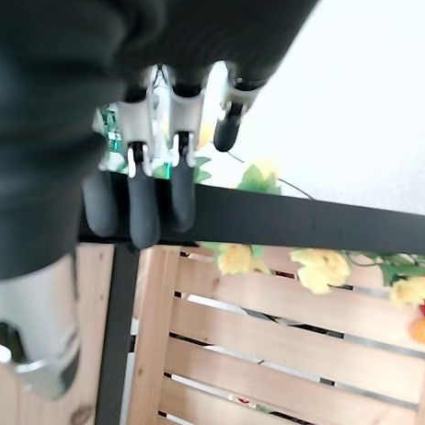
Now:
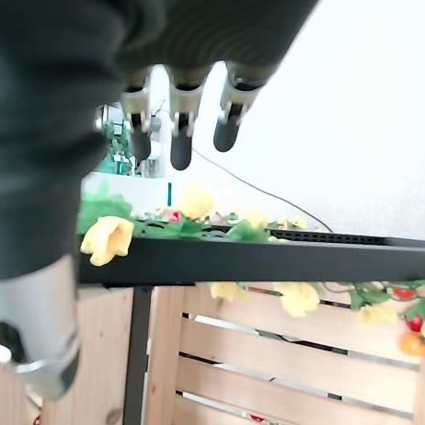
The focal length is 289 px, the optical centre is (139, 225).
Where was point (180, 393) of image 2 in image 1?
[169, 375]
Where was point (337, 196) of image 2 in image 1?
[342, 177]
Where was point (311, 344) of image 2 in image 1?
[312, 328]
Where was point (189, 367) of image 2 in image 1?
[178, 349]
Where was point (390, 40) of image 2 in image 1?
[409, 10]
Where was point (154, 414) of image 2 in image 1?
[140, 397]
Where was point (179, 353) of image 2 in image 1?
[170, 334]
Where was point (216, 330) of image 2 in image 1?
[211, 311]
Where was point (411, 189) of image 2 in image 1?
[422, 171]
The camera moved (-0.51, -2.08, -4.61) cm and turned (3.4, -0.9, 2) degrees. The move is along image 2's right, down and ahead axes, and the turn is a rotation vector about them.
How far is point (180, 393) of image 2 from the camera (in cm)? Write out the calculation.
Match in image 1: (169, 375)
Lens distortion: small
Corrected for the turn = (169, 375) rotated by (-3.4, 0.9, -2) degrees = (180, 397)
Shift in y = 397 - 393 = 4 px, too small to triangulate
Depth ≈ 49.9 cm
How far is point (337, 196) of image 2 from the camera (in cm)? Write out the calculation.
Match in image 1: (342, 177)
Lens distortion: small
Corrected for the turn = (342, 177) rotated by (-3.4, 0.9, -2) degrees = (346, 187)
Shift in x = 346 - 337 = 9 px, too small to triangulate
Depth ≈ 86.9 cm
